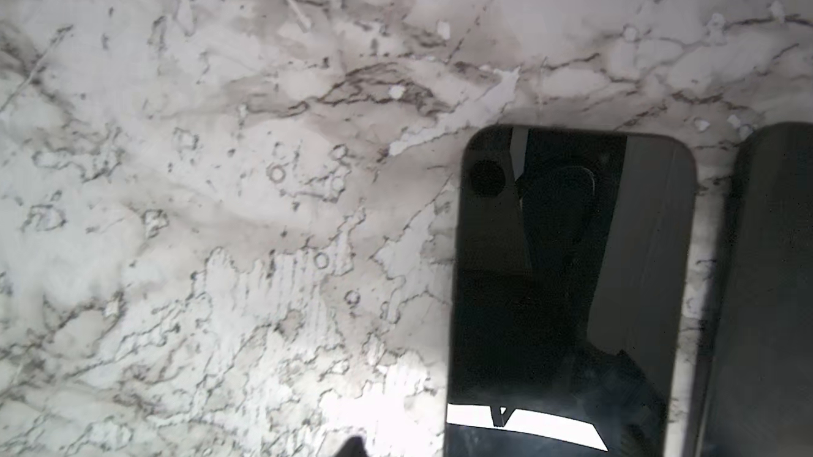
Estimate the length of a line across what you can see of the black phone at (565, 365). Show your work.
Actual size ≈ 7.0 cm
Edge pixels: (450, 356), (672, 374)
Size in the image = √((672 − 450)² + (374 − 356)²) = 223 px
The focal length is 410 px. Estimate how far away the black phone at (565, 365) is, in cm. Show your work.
Distance = focal length × actual size / size in the image = 410 × 7.0 / 223 = 12.9 cm
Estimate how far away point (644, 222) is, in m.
0.12
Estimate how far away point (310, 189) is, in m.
0.14
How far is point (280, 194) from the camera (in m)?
0.14
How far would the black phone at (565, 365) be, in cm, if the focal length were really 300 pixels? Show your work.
Distance = focal length × actual size / size in the image = 300 × 7.0 / 223 = 9.4 cm
